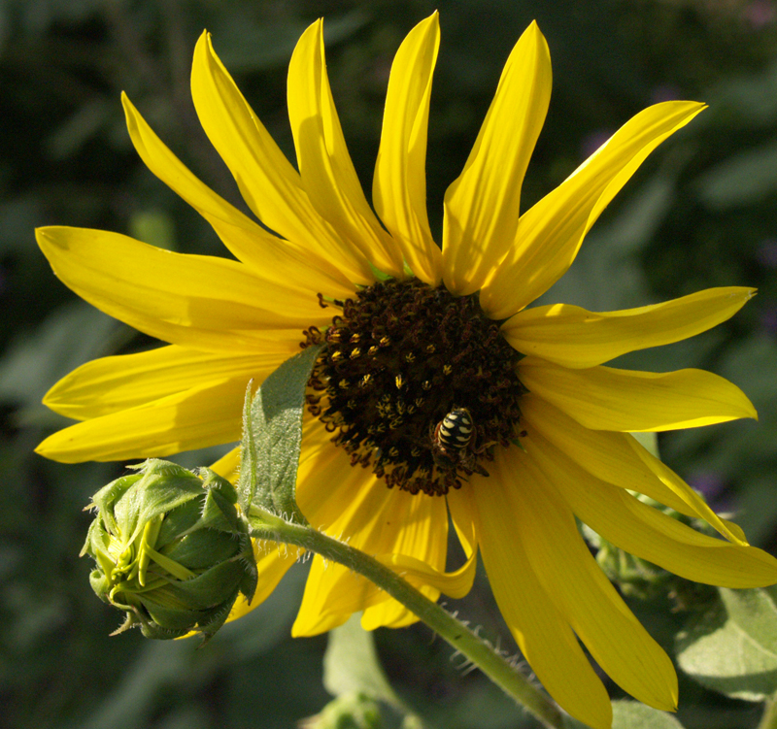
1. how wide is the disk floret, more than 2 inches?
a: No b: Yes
a
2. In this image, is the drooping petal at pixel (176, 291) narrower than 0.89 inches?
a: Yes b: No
a
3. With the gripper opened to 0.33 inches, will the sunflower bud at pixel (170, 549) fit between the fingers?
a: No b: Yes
a
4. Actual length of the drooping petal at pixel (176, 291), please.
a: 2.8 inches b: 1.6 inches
b
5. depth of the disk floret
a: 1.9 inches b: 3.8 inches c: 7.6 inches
c
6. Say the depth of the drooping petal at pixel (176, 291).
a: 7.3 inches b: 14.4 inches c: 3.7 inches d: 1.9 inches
a
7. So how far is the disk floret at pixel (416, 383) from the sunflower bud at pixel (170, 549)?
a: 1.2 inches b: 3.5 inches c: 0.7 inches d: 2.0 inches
d
